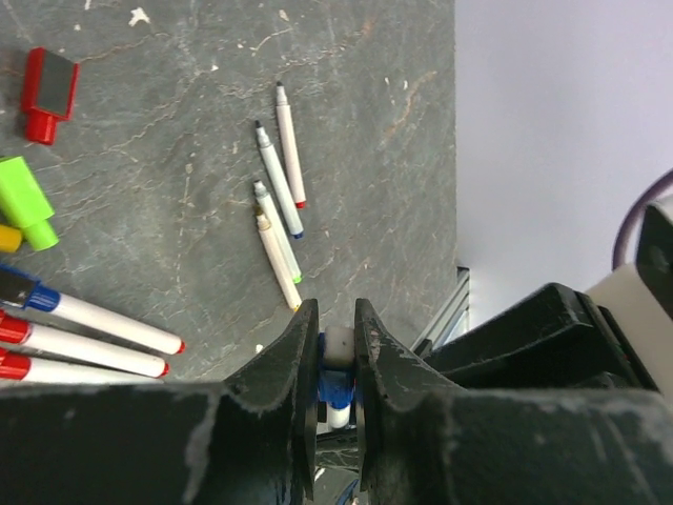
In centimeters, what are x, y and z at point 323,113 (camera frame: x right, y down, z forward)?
(-1.6, -10.9, 32.2)

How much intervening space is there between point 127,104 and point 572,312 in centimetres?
21.2

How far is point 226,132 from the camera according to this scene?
0.790 ft

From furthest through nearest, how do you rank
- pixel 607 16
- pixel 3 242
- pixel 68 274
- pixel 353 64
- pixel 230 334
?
pixel 607 16, pixel 353 64, pixel 230 334, pixel 68 274, pixel 3 242

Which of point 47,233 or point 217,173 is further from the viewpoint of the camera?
point 217,173

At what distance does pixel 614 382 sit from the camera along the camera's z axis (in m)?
0.140

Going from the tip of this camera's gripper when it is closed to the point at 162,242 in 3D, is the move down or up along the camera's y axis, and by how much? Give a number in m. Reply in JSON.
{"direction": "up", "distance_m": 0.024}

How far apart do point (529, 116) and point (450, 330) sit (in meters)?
0.353

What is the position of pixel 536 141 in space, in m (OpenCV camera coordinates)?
(0.290, -0.165, 0.610)

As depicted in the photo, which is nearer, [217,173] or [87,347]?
[87,347]

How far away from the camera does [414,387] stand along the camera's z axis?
7.3 cm

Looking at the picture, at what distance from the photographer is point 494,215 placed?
2.246 feet

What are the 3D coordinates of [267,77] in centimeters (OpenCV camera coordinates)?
(-4.9, -11.3, 26.5)

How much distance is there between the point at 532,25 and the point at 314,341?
0.621 metres

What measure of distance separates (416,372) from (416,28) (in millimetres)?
473

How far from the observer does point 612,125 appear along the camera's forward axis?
0.557 meters

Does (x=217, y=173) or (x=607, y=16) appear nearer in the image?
(x=217, y=173)

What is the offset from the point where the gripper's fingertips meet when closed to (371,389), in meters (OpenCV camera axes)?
(0.007, 0.005, -0.078)

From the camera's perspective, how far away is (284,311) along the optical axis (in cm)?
30.4

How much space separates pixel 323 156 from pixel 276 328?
0.456 ft

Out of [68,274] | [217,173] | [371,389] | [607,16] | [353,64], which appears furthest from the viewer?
[607,16]

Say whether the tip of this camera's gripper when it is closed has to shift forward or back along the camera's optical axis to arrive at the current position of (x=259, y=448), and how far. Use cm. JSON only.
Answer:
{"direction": "back", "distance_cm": 10.0}

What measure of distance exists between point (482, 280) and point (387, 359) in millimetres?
699

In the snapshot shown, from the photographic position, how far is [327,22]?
0.316m

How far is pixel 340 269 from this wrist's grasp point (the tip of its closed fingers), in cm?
21.7

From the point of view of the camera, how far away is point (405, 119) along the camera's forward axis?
458mm

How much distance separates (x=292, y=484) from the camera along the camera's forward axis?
6.9 cm
